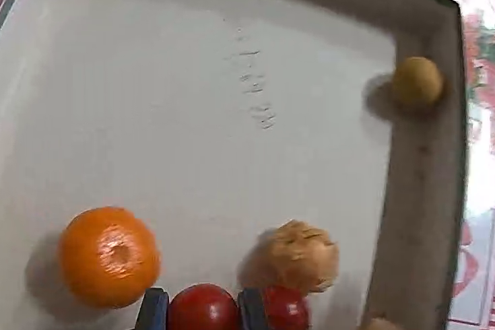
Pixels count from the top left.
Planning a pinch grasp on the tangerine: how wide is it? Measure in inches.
1.4 inches.
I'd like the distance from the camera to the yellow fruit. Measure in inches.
6.6 inches.
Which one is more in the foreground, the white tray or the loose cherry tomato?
The loose cherry tomato.
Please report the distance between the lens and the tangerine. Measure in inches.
5.5 inches.
